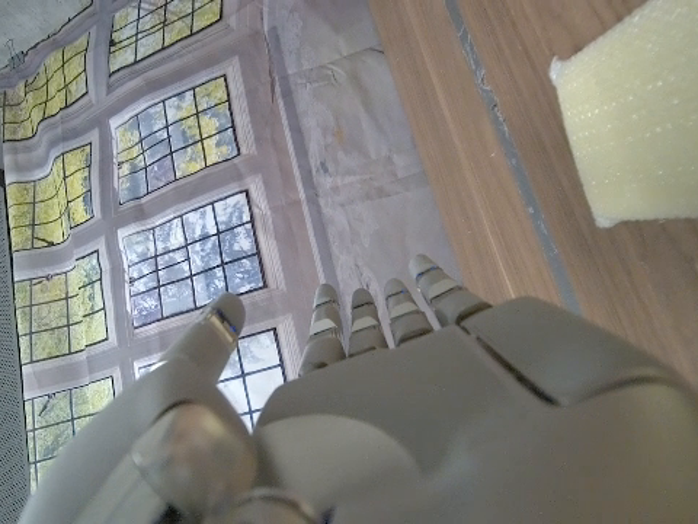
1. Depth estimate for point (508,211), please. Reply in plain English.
Measured from the camera, point (508,211) is 30.5 cm away.
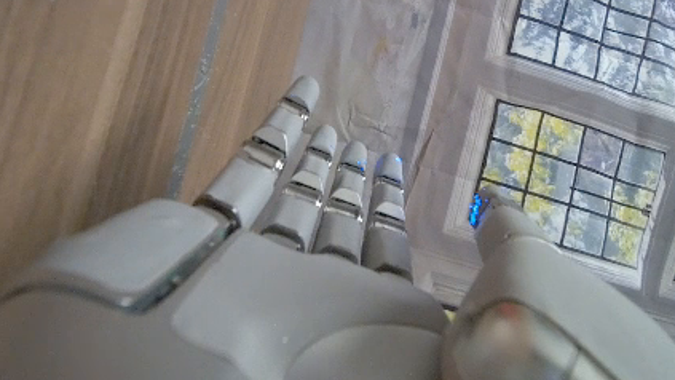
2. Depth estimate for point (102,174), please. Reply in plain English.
Measured from the camera, point (102,174) is 17.7 cm away.
